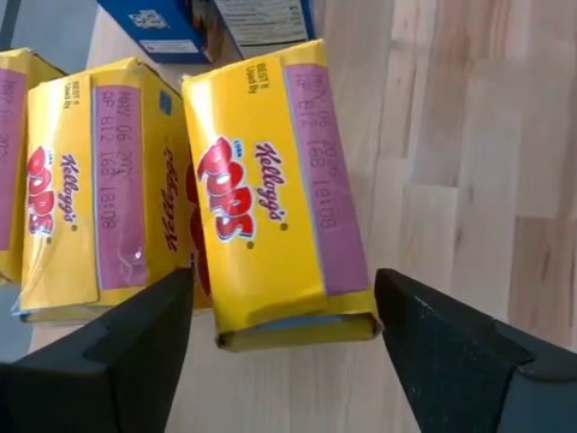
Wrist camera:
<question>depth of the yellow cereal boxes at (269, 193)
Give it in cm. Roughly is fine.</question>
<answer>10 cm</answer>
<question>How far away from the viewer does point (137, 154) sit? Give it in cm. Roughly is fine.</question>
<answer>10 cm</answer>
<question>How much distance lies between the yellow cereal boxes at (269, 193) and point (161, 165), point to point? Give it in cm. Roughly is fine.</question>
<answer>3 cm</answer>
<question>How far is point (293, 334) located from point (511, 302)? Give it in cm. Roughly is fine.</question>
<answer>29 cm</answer>
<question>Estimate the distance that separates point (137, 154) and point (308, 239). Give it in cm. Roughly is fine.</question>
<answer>5 cm</answer>
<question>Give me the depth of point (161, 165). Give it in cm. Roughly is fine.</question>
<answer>11 cm</answer>
